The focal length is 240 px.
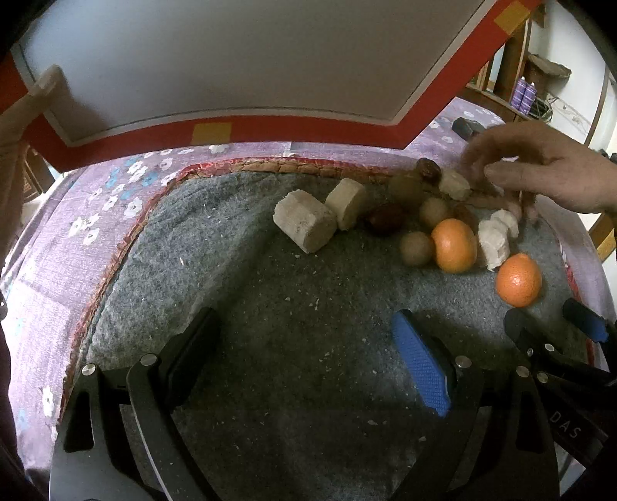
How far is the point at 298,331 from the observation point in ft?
0.363

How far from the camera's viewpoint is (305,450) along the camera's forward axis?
0.075 m

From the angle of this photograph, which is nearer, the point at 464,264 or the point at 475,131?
the point at 464,264

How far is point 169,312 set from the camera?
0.370 ft

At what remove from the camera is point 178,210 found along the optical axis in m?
0.157

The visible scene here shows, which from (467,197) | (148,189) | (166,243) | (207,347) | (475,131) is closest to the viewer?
(207,347)

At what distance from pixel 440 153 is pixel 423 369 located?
22.3cm

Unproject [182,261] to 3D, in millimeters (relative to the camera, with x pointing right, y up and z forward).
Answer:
(-76, -6, 133)

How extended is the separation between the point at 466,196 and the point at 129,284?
258mm

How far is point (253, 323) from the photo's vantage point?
4.42 inches

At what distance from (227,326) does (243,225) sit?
0.065 m

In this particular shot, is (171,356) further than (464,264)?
No

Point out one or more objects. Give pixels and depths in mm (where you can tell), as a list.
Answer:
- dark red fruit (385, 218): 137 mm
- red-framed white board (231, 69)
- purple floral cloth (58, 239)
- grey felt-lined tray (173, 257): 135 mm

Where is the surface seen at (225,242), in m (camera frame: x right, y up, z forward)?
(-0.049, 0.006, 0.141)

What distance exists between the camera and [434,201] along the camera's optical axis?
0.451 ft

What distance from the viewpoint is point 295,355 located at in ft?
0.338

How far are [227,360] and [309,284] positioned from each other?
0.058 metres

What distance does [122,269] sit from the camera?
12.6 cm
